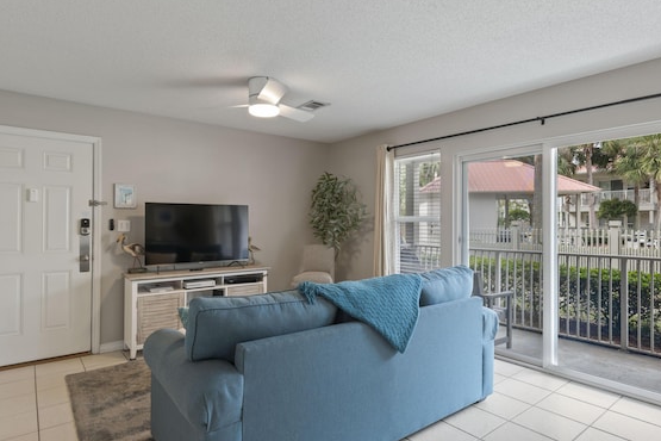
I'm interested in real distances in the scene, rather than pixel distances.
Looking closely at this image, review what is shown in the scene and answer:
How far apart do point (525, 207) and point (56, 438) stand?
3992 mm

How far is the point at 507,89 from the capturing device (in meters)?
3.41

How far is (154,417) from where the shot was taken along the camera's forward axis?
2172 mm

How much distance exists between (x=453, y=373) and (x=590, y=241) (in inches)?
70.0

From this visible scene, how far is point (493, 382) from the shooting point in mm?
3051

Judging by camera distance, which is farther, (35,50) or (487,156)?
(487,156)

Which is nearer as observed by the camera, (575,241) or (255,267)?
(575,241)

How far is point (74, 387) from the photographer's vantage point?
9.62 feet

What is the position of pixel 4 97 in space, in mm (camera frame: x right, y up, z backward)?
(-2927, 1105, -3356)

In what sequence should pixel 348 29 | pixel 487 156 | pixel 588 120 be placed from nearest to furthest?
1. pixel 348 29
2. pixel 588 120
3. pixel 487 156

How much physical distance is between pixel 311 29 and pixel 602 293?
3184mm

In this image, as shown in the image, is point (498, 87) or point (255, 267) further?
point (255, 267)

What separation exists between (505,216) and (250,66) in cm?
274

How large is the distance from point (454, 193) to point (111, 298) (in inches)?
148

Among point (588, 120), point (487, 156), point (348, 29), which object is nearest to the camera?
point (348, 29)

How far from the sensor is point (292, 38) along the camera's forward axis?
8.03 ft

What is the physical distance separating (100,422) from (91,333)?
1.67 meters

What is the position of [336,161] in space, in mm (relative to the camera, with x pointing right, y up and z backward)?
(84, 867, -5612)

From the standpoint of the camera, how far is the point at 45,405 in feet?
8.73

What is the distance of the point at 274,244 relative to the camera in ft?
16.9

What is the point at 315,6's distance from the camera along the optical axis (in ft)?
6.85

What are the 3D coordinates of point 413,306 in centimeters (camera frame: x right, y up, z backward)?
(48, -50, -220)

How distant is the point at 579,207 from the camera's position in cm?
327
